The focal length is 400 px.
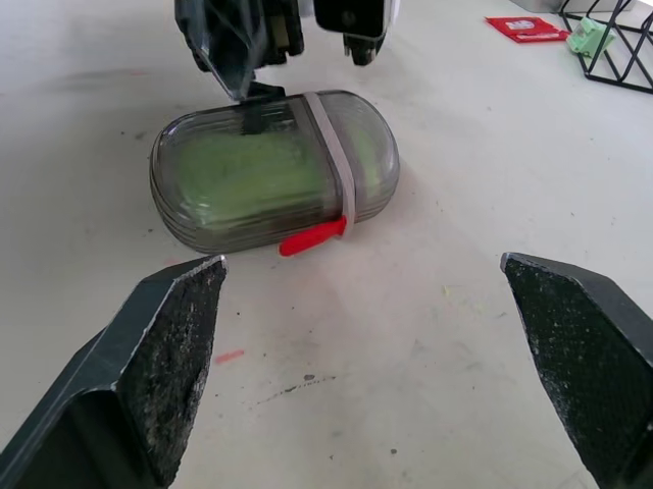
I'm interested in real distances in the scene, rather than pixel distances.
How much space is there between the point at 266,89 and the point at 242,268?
0.11 metres

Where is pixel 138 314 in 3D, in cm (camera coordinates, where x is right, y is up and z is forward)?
(-3.2, -1.2, 6.6)

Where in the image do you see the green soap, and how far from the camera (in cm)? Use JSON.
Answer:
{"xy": [245, 173], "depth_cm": 16.5}

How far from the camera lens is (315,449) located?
0.422 ft

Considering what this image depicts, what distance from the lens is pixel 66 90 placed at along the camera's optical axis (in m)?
0.25

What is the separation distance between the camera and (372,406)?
0.14m

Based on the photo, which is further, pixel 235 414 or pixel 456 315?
pixel 456 315

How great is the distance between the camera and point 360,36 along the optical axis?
208 millimetres

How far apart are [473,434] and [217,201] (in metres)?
0.13

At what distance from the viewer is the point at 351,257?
186 millimetres

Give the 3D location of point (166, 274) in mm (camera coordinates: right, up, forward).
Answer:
(-32, -6, 78)

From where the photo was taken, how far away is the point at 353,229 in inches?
7.79

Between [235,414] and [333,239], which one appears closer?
[235,414]

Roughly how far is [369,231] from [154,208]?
10.6cm

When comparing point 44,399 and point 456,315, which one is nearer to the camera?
point 44,399

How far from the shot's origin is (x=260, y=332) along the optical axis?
6.08 inches

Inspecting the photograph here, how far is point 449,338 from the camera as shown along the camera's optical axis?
0.529 feet

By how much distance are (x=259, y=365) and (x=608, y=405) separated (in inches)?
4.30
